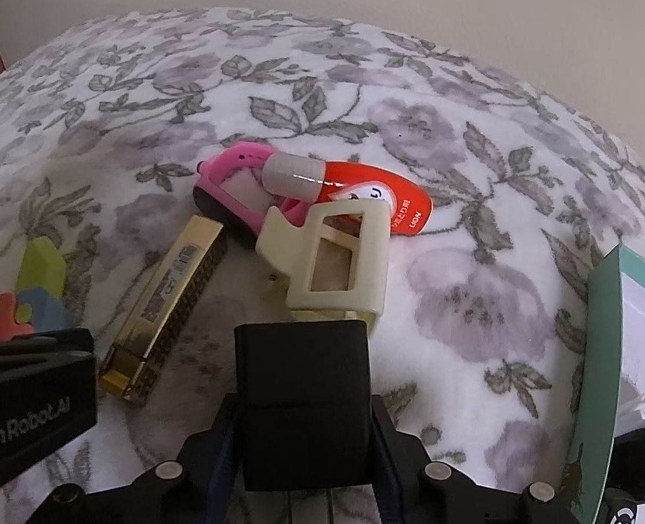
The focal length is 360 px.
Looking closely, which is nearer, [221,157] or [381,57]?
[221,157]

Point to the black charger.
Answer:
(301,400)

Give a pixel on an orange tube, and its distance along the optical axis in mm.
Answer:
(368, 195), 151 mm

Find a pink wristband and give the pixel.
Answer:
(235, 186)

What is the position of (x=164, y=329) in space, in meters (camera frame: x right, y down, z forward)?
(-0.058, 0.024, 0.120)

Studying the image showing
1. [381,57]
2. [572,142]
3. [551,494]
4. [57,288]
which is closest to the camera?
[551,494]

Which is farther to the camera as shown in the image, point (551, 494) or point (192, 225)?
point (192, 225)

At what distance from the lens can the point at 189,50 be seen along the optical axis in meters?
0.305

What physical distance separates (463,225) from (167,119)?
0.677 ft

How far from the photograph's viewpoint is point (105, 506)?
2.20 inches

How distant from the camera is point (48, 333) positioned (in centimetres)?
9.6

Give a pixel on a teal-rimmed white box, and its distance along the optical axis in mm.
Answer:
(606, 342), 121 mm

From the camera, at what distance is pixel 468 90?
0.268 m

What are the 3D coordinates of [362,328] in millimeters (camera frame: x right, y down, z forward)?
(13, 21, 110)

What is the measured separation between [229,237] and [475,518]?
0.483 ft

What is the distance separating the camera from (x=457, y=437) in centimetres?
11.8

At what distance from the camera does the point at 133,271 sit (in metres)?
0.153

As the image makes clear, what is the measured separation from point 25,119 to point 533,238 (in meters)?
0.449

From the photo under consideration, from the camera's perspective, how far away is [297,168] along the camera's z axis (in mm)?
147

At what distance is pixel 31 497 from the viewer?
88 millimetres

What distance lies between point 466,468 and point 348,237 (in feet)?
0.330
